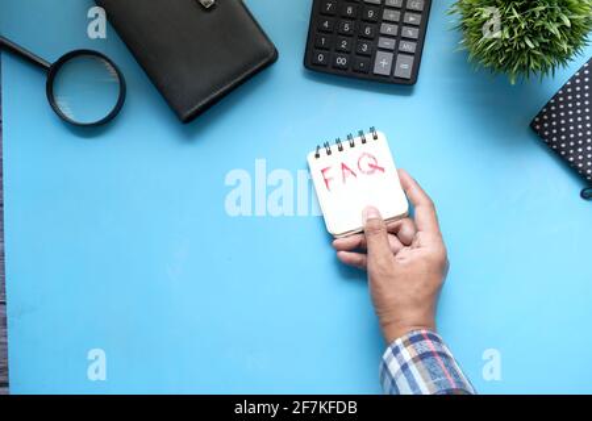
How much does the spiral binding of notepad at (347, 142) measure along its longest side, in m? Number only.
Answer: 0.068
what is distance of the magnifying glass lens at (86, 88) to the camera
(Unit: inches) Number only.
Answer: 36.5
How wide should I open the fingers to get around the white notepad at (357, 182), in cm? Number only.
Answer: 8.6
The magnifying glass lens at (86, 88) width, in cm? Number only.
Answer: 7.2
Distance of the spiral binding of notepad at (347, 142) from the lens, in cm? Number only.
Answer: 92.0
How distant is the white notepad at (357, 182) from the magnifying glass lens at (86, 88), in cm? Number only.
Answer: 29.6
